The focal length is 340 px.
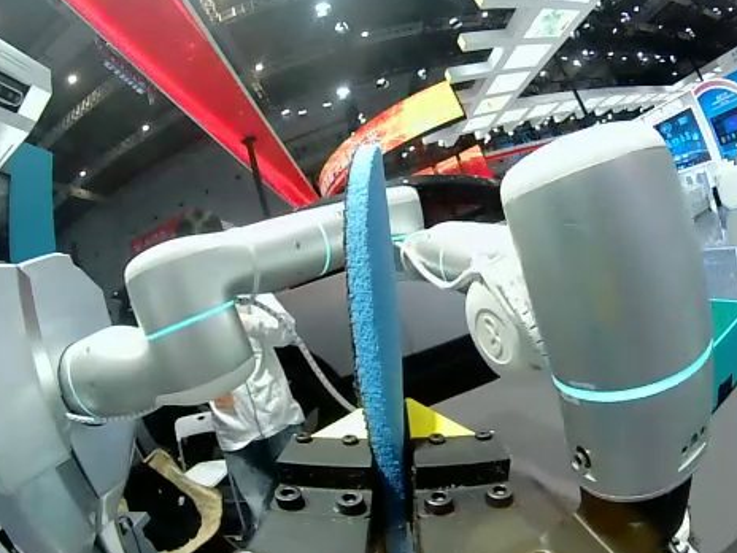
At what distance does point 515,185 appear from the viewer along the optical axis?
14.1 cm

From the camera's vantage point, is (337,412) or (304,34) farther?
(304,34)

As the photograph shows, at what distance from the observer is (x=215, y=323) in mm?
331

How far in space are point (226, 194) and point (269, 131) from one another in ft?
4.970

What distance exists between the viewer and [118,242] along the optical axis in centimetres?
577.3

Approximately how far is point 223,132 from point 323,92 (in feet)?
7.154

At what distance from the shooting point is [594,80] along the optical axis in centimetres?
620.3

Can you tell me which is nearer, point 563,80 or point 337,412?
point 337,412

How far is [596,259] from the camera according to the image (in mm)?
112

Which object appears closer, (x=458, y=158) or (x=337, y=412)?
(x=337, y=412)

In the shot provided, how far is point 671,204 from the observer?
0.095m

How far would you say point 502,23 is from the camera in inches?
202.78

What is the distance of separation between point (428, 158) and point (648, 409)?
7225 mm

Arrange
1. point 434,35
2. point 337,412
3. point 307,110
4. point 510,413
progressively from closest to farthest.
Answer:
point 510,413 → point 337,412 → point 434,35 → point 307,110

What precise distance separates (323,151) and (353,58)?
231.4 centimetres

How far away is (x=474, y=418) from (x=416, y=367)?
1931 mm

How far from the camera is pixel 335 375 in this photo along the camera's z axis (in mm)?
2650

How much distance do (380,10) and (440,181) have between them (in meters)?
4.445

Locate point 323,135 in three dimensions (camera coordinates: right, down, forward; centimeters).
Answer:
(-103.7, -312.3, 701.1)

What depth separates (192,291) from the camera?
32.0 centimetres

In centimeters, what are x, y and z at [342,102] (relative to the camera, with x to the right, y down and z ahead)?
(-59.8, -368.4, 647.2)

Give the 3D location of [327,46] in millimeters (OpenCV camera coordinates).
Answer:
(-808, -4201, 5122)

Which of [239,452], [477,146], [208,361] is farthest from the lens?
[477,146]
